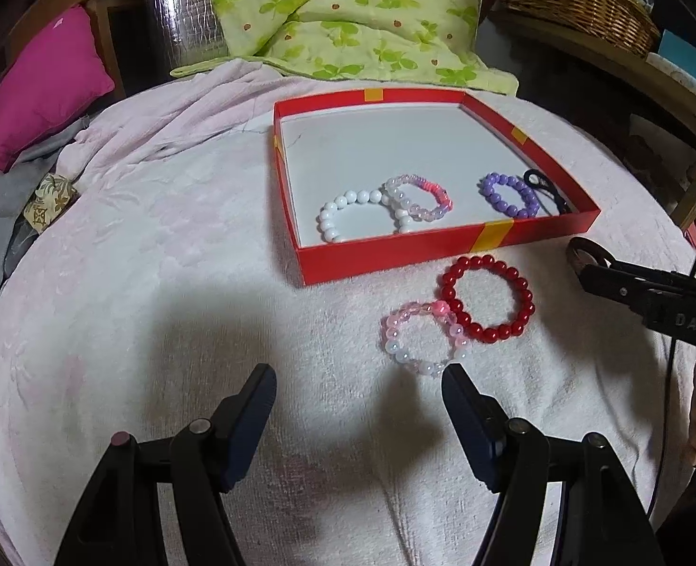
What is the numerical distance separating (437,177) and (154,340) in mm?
250

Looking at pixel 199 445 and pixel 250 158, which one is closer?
pixel 199 445

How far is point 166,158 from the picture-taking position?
1.112ft

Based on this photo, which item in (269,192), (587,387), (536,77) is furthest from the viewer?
(536,77)

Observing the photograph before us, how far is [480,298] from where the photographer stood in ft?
0.544

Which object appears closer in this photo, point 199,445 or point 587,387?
point 199,445

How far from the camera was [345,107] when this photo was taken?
0.324m

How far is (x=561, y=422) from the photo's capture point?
11.5 centimetres

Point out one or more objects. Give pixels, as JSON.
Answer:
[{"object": "black hair tie", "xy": [544, 187]}, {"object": "magenta cushion", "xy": [43, 85]}, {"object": "white bead bracelet", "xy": [357, 214]}, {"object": "pale pink bracelet", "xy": [421, 338]}, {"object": "green leaf-print quilt", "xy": [357, 23]}, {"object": "wicker basket", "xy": [580, 4]}]

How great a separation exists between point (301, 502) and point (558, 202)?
0.309m

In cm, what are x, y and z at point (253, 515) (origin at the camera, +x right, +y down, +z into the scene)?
(-4.5, 10.7, 9.8)

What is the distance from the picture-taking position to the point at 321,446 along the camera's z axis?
0.397ft

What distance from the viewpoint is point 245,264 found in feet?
0.621

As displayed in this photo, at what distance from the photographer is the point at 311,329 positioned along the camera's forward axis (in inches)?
6.27

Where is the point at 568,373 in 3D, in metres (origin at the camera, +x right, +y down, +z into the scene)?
(0.132, 0.053, 0.132)

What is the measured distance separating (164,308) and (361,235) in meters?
0.144

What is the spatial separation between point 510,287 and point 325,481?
15.7 centimetres

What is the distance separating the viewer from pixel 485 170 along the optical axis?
0.243 meters
